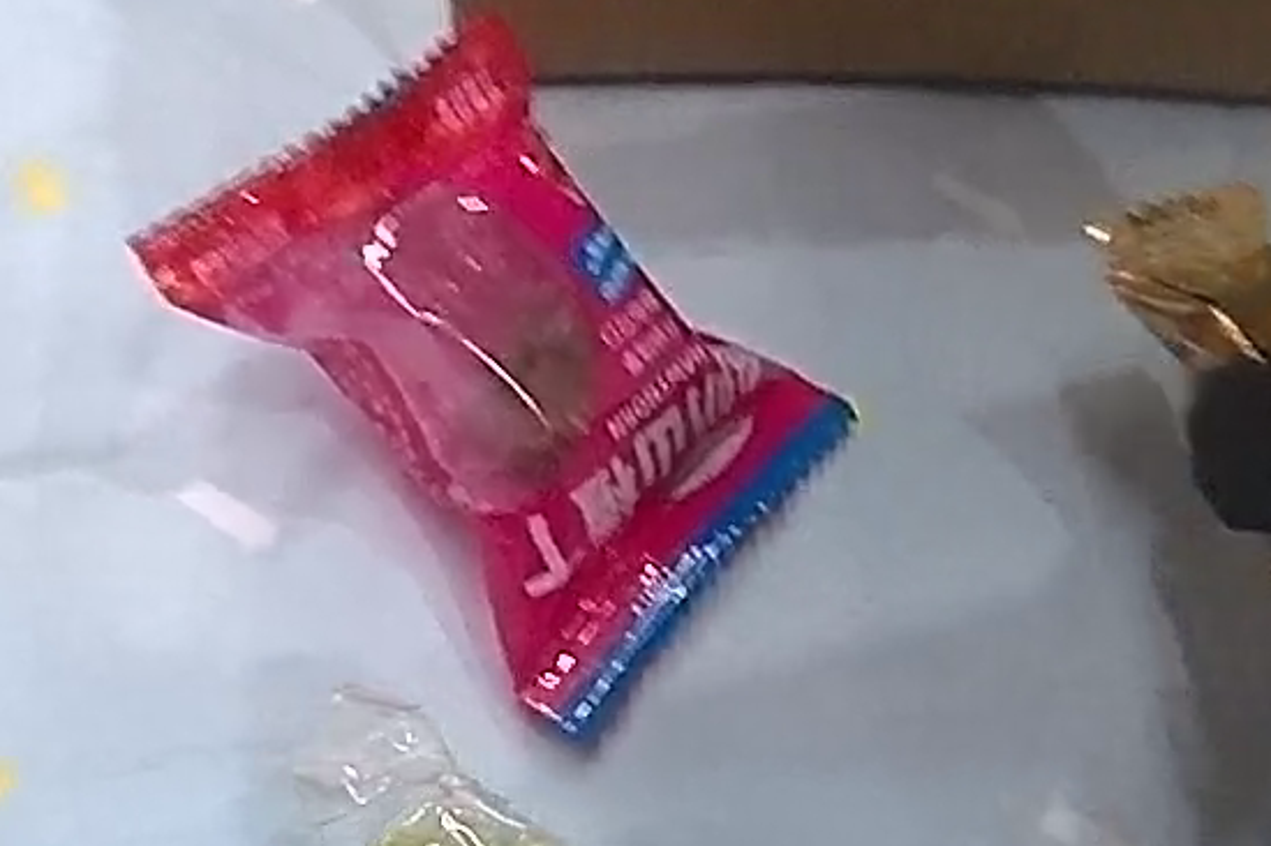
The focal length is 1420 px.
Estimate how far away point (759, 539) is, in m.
0.171
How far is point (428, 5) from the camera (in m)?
0.213
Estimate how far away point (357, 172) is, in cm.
15.5
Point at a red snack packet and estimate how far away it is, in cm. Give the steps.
Pixel: (419, 243)
Opposite edges: (314, 137), (708, 581)
Apparent size = √((708 - 314)² + (581 - 137)²) = 594 px
Real size ≈ 6.8 cm
Depth = focal length × real size / apparent size = 1420 × 6.8 / 594 = 16.3 cm
